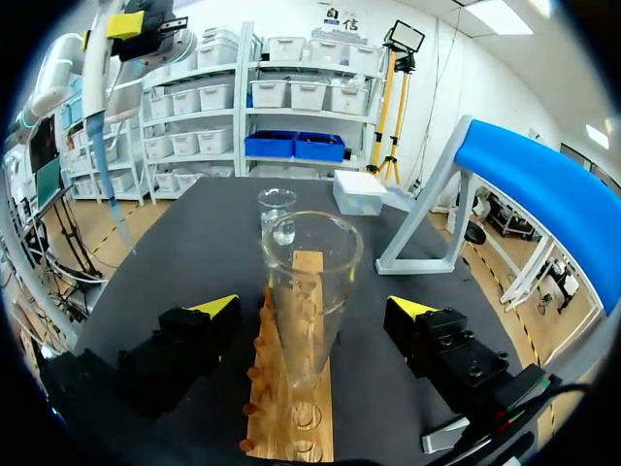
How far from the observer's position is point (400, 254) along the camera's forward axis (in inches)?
14.45

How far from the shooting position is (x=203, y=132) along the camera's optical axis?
58.82 inches

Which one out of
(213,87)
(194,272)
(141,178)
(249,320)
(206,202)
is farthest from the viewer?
(141,178)

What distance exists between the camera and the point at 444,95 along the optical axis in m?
1.739

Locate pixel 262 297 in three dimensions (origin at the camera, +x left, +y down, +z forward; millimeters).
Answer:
(72, 97, 263)

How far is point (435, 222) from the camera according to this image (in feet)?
6.963

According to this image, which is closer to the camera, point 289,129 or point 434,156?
point 289,129

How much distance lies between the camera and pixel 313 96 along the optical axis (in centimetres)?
134.5

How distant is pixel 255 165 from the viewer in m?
2.030

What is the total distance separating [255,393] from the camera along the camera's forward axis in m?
0.142

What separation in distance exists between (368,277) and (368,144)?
6.557ft

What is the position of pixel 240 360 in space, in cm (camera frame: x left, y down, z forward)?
(8.3, 15.0, 18.2)

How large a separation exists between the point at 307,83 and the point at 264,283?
1.505 metres

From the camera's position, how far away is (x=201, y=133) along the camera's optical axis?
1.496m

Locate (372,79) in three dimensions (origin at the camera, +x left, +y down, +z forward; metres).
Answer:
(-0.535, -1.375, 1.494)

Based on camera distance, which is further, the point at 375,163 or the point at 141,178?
the point at 141,178

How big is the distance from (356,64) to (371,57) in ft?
0.468

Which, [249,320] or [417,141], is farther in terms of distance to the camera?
[417,141]

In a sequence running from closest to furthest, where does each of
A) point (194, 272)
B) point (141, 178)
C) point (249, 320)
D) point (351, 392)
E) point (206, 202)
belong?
point (351, 392)
point (249, 320)
point (194, 272)
point (206, 202)
point (141, 178)

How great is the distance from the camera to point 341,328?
9.19 inches

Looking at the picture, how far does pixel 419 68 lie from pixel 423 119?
0.654 metres

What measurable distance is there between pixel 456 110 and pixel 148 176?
379.4 cm

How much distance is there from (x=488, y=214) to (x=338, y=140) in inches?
99.83
